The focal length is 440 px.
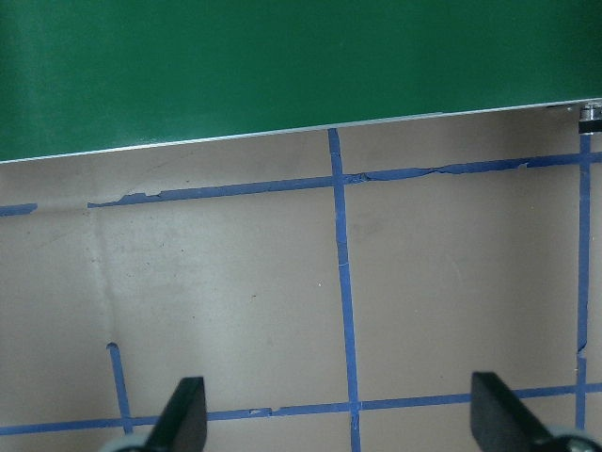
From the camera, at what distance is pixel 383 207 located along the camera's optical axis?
1.404 ft

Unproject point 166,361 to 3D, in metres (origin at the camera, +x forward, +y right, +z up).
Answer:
(0.460, -0.143, -0.141)

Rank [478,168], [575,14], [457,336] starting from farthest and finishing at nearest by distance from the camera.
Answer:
1. [457,336]
2. [478,168]
3. [575,14]

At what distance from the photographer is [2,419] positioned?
47.5cm

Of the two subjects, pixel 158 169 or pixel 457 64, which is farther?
pixel 158 169

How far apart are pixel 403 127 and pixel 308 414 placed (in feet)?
1.028

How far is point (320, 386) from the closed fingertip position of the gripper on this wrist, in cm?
32.1

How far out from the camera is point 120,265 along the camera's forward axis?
0.443m

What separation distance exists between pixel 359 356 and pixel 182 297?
0.193 meters

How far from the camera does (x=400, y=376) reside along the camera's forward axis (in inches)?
18.05

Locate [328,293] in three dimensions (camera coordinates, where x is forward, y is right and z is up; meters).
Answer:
(0.444, 0.027, -0.067)

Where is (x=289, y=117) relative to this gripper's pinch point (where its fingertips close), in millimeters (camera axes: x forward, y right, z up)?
(185, -23, 145)

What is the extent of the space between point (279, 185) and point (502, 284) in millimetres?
245

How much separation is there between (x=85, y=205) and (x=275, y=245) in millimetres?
193

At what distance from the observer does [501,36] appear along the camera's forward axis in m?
0.331

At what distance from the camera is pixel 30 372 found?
46.5 cm

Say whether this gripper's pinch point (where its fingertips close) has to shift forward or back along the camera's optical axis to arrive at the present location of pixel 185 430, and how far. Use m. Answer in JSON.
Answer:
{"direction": "back", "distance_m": 0.037}

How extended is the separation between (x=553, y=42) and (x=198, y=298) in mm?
385

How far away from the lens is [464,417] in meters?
0.465

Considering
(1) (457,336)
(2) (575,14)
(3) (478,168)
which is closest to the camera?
(2) (575,14)

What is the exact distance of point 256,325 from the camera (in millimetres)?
452

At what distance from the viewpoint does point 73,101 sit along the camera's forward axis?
0.349 metres

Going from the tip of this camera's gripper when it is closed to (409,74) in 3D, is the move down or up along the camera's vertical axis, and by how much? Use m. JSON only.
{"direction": "up", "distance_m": 0.176}

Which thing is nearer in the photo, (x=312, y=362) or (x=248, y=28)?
(x=248, y=28)

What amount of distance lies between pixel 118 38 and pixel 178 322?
0.271 meters

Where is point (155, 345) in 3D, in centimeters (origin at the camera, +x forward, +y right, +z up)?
(45.7, -15.4, -12.3)

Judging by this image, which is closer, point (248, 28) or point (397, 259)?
point (248, 28)
